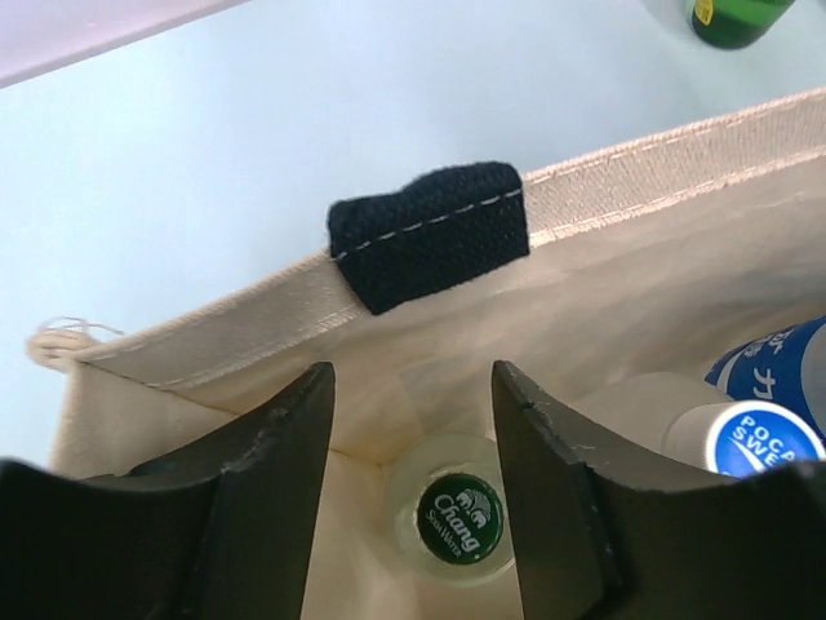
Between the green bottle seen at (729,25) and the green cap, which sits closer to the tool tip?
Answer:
Closer one's the green cap.
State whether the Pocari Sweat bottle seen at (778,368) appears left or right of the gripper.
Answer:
From what I can see, right.
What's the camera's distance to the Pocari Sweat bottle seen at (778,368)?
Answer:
Somewhere near 177mm.
